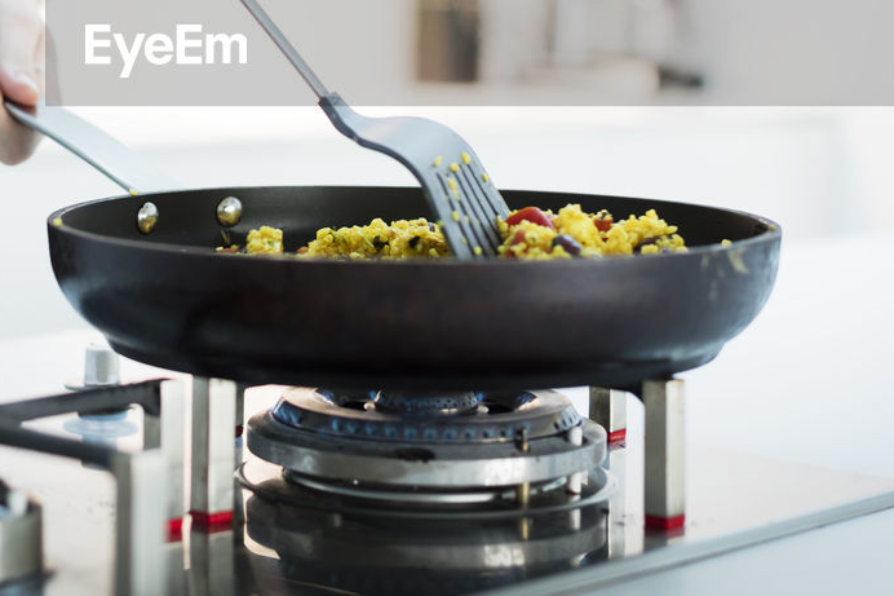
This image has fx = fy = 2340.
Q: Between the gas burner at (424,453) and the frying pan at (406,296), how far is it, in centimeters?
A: 11.0 cm
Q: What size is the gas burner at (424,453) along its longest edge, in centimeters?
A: 13.6 cm
